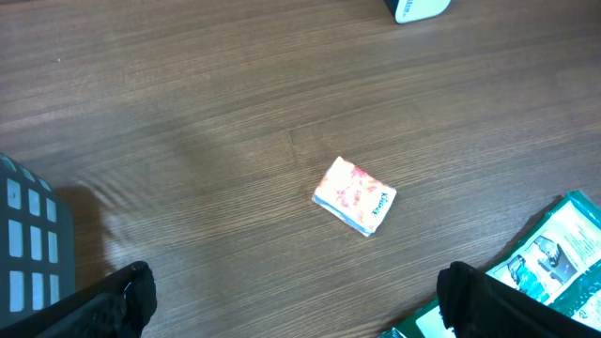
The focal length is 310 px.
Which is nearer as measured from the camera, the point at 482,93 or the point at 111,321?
the point at 111,321

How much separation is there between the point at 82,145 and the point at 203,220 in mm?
167

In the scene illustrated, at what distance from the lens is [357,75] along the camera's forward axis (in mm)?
401

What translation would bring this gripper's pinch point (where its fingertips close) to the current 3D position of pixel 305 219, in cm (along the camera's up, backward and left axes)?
(-1.9, -23.4, -0.5)

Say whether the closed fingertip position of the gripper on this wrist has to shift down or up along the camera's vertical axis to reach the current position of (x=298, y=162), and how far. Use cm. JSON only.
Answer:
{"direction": "up", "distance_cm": 4.2}

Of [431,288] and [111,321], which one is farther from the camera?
[431,288]

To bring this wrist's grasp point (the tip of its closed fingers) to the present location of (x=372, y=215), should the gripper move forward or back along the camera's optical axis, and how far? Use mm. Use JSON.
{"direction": "forward", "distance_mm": 214}

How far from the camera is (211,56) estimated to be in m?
0.397

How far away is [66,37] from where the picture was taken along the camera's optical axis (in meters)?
0.393

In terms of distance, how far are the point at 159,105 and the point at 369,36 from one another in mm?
295

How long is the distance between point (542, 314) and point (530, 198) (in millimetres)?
368

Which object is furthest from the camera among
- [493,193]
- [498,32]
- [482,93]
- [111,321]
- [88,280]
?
[498,32]

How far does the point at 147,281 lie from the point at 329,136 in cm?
29.5

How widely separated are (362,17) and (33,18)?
0.444 metres

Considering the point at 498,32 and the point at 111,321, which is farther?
the point at 498,32

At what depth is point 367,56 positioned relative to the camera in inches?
16.28

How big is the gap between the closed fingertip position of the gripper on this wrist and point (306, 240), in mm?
230

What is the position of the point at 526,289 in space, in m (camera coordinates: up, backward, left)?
(-0.120, -0.302, -0.225)

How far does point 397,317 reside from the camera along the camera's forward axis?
0.988ft

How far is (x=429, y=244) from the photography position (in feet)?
1.080

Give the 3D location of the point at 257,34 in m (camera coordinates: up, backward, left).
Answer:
(0.185, -0.415, 0.060)

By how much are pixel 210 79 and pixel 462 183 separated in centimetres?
33.2

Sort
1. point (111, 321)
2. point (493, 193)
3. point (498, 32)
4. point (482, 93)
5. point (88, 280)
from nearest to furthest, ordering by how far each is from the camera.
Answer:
point (111, 321), point (88, 280), point (493, 193), point (482, 93), point (498, 32)

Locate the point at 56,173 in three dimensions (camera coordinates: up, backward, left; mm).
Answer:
(-4, -329, 267)

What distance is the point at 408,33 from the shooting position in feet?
1.422

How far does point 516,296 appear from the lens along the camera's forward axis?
6.9 cm

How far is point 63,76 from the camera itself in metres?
0.372
